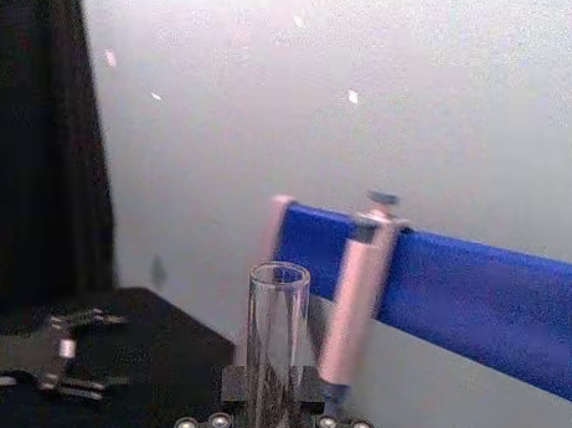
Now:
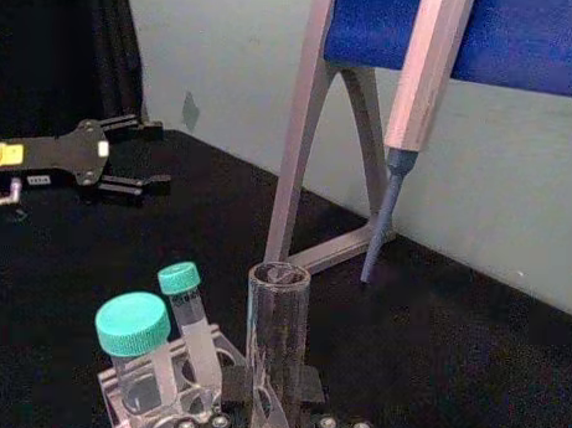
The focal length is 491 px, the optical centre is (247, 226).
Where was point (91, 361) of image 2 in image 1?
out of view
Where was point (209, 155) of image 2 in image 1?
[174, 320]
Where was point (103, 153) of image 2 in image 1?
[65, 353]
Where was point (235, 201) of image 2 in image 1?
[195, 377]
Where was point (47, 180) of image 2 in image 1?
[10, 381]
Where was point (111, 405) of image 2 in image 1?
out of view
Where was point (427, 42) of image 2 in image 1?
[352, 296]
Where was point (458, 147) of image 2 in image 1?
[398, 346]
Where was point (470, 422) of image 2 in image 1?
out of view
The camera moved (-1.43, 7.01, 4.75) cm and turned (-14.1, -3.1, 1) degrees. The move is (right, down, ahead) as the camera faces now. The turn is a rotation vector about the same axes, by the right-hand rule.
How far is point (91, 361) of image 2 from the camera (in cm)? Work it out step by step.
Match in image 1: out of view, so can't triangulate
Depth by eye ≈ 38.7 cm
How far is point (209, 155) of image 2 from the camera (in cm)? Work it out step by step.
Match in image 1: (174, 320)
Lens distortion: small
Corrected for the turn = (174, 320) rotated by (14.1, 3.1, -1) degrees = (203, 199)
Shift in y = 199 − 155 = 44 px
Pixels from centre = 199 − 226 = -27 px
Depth = (focal length × move down − pixels from centre × move ahead) / shift = (491 × 7.01 − (-27) × 4.75) / 44 = (3441.91 − (-128.25)) / 44 = 3570.16 / 44 = 81.1 cm
